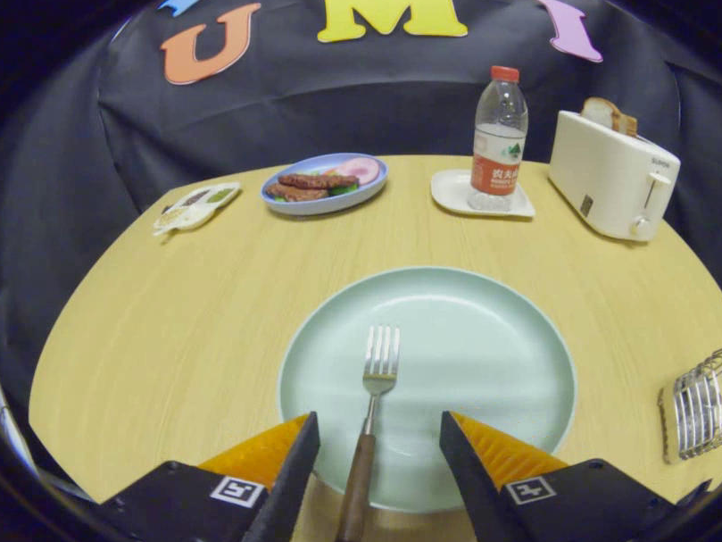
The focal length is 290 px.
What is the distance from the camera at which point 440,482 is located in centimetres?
12.3

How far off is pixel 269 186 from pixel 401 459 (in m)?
0.457

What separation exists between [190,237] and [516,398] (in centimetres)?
50.1

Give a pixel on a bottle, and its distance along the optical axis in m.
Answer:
[498,141], 0.273 m

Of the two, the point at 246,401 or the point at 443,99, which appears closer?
the point at 246,401

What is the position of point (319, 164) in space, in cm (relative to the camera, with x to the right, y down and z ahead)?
(-7.9, -22.9, 50.2)

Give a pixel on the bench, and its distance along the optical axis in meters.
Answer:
(178, 323), 0.274 meters

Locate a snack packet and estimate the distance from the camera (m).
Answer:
[195,207], 0.467 m

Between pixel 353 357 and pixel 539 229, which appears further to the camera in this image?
pixel 539 229

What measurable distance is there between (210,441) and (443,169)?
557 millimetres

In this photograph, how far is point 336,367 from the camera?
205 millimetres

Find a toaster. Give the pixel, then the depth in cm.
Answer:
[611, 176], 23.0 cm

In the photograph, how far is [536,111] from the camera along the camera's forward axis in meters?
0.494

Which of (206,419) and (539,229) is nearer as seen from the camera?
(206,419)

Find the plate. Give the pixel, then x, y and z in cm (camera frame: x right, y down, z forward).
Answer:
[482,341], at (9.5, 6.2, 20.5)

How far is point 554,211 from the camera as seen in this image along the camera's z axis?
0.352m

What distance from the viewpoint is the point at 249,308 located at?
10.94 inches

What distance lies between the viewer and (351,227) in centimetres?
36.6

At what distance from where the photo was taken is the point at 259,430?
172mm

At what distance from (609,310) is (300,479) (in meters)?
0.305

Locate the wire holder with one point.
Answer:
[713, 394]

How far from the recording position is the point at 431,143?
2.018ft

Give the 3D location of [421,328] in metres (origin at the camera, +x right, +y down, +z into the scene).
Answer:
(0.049, 0.052, 0.224)
